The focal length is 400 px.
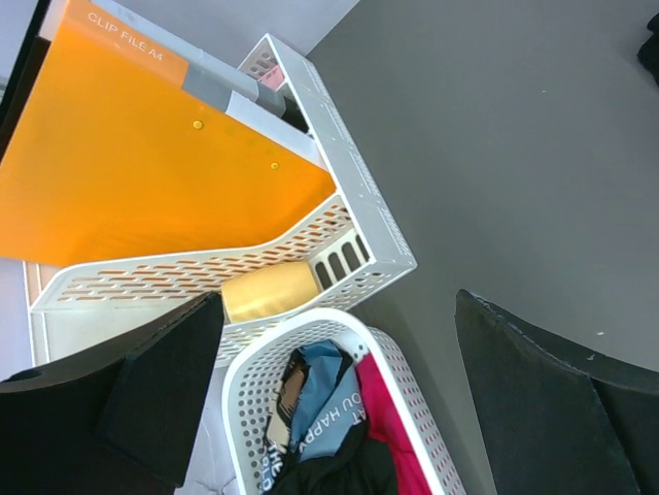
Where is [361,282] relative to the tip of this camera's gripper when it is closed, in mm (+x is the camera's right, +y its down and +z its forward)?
(27, 15, 262)

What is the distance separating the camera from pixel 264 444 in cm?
41.7

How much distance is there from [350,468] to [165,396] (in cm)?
34.4

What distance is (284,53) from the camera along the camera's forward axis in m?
0.496

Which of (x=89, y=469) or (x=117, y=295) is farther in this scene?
(x=117, y=295)

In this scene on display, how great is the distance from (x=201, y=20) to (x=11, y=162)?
0.272 m

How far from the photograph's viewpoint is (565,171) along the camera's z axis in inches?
14.19

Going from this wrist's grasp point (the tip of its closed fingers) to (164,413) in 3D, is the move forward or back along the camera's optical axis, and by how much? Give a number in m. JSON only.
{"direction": "back", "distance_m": 0.048}

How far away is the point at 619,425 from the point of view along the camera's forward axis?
2.41 inches

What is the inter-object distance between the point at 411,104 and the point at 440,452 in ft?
1.198

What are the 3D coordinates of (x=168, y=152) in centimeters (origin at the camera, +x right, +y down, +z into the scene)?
(-15.0, -8.7, 36.2)

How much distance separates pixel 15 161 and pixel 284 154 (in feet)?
0.736

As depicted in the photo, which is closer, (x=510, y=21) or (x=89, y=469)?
(x=89, y=469)

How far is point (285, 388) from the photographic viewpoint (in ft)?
1.443

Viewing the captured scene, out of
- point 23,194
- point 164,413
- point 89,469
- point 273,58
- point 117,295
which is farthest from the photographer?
point 273,58

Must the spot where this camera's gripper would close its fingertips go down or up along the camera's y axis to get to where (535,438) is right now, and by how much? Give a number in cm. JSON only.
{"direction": "down", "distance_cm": 2.3}

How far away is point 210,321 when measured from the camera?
136 millimetres

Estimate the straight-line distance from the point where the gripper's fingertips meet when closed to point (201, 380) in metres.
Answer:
0.054

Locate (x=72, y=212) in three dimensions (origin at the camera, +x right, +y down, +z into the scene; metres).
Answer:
(-0.244, -0.033, 0.370)

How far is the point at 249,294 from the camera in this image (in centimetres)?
45.2

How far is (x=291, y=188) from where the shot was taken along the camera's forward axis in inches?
17.28

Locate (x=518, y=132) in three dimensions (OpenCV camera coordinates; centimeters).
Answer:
(17.8, -11.2, 38.8)

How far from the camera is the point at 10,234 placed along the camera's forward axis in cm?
36.2

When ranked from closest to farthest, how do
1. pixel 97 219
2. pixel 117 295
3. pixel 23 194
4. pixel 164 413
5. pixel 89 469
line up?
pixel 89 469, pixel 164 413, pixel 23 194, pixel 97 219, pixel 117 295

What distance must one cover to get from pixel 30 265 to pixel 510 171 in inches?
19.10

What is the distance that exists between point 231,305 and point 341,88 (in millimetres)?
309

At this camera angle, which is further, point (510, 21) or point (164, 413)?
point (510, 21)
